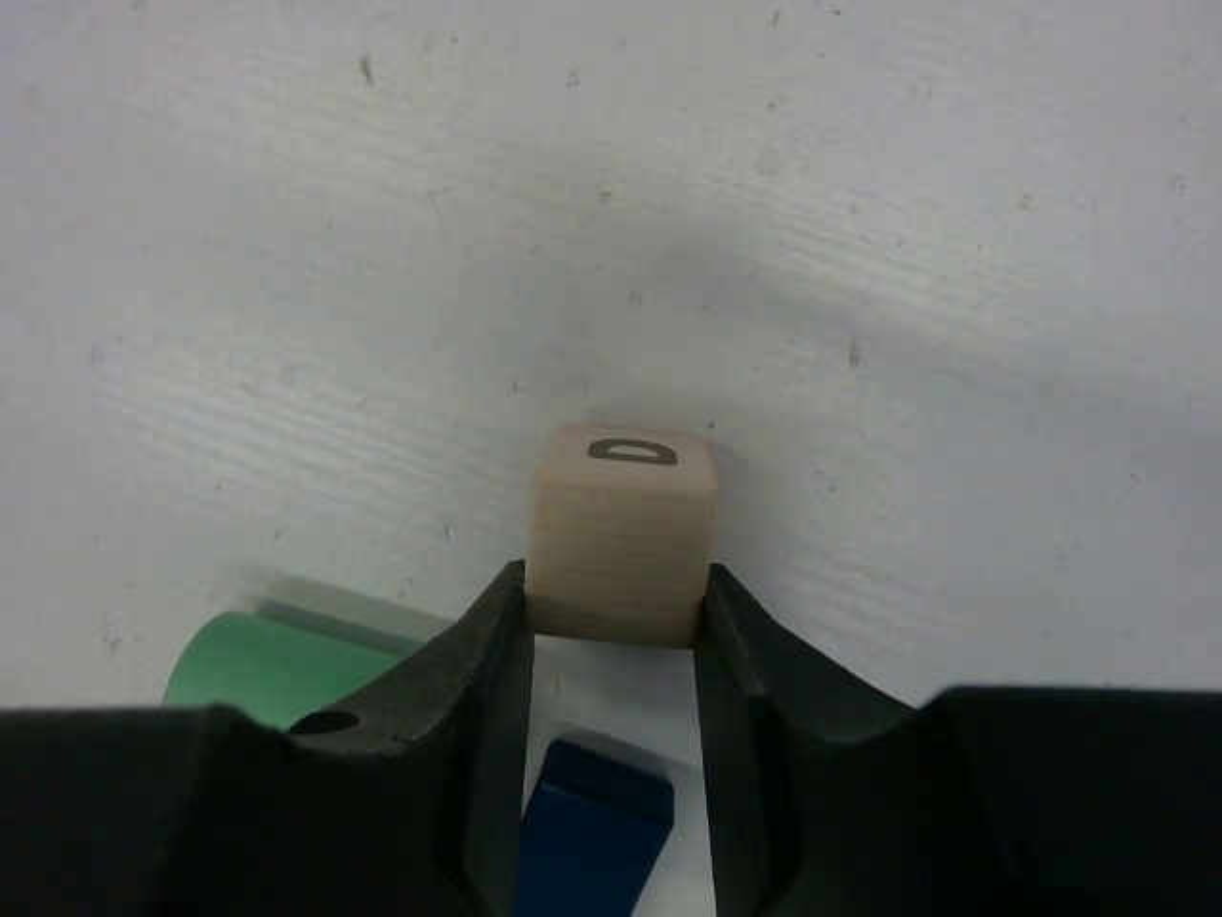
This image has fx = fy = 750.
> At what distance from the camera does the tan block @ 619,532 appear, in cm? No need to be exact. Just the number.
12
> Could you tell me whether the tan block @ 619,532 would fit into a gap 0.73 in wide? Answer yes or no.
No
